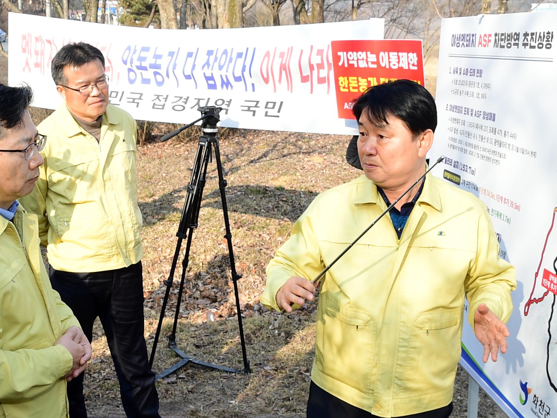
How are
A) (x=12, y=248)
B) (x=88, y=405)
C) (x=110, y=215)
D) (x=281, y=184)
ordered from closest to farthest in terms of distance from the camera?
1. (x=12, y=248)
2. (x=110, y=215)
3. (x=88, y=405)
4. (x=281, y=184)

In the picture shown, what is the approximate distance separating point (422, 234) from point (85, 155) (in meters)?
1.81

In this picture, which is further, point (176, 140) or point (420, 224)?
point (176, 140)

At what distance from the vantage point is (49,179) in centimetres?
363

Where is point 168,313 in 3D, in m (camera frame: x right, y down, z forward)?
(-0.92, 0.86, 6.12)

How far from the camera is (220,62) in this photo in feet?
18.5

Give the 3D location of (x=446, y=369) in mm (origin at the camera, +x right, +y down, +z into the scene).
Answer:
(570, 548, 2624)

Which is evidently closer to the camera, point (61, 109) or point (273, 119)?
point (61, 109)

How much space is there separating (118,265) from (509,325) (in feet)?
5.99

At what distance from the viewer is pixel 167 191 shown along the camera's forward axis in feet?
31.7

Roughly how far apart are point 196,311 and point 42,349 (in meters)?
3.91

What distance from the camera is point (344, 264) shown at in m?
2.65

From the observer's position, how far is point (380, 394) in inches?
101

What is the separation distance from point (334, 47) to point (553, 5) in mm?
20898

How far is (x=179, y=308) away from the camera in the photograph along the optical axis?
5.58 meters

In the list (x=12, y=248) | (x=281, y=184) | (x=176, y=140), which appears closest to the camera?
(x=12, y=248)

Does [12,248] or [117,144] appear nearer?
[12,248]

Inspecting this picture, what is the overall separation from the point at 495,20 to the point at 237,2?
983 cm

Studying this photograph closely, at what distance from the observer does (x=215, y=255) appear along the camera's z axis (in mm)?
7466

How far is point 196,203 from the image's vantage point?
4.83 metres

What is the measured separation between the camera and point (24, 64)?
6562mm

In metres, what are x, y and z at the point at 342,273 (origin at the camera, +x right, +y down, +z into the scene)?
(0.22, 0.23, 2.64)

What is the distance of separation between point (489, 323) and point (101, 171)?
2002mm
